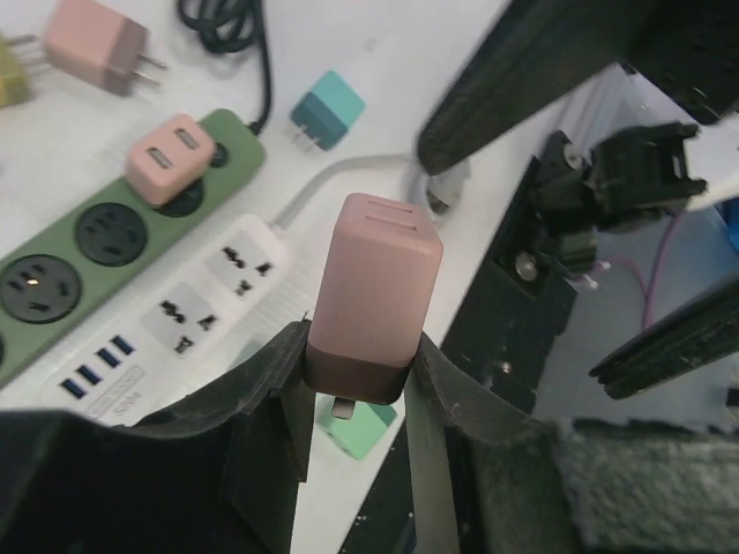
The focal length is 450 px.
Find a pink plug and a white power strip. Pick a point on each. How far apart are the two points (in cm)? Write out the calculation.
Pink plug: at (375, 290), depth ≈ 10.5 cm
White power strip: at (174, 324), depth ≈ 26.4 cm
Difference across the image ≈ 11.9 cm
Depth difference = 26.4 − 10.5 = 15.9 cm
Straight-line distance = √(difference across the image² + depth difference²) = √(11.9² + 15.9²) = 19.9 cm
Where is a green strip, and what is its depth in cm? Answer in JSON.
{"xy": [94, 242], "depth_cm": 24.7}
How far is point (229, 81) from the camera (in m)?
0.327
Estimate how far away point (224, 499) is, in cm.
6.3
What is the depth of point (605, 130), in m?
0.585
